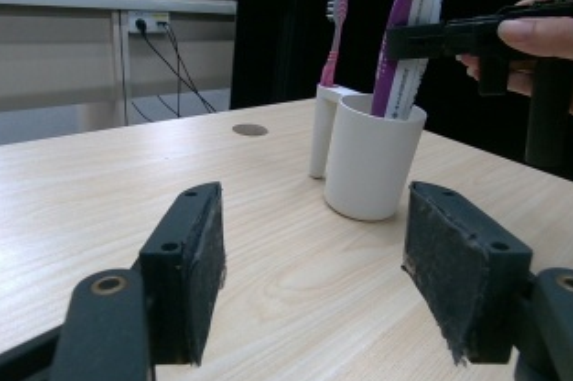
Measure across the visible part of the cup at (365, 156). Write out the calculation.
True size ≈ 6.9 cm
Edges: (329, 146), (408, 169)
Size in the image = √((408 - 329)² + (169 - 146)²) = 82 px
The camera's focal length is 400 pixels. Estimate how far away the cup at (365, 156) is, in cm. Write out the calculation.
Distance from the camera = focal length × true size / size in the image = 400 × 6.9 / 82 = 33.7 cm
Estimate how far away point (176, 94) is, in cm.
169.9
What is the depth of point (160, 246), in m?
0.07
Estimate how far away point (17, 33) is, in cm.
125.0
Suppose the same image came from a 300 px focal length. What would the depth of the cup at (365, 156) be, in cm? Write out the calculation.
Distance from the camera = focal length × true size / size in the image = 300 × 6.9 / 82 = 25.2 cm
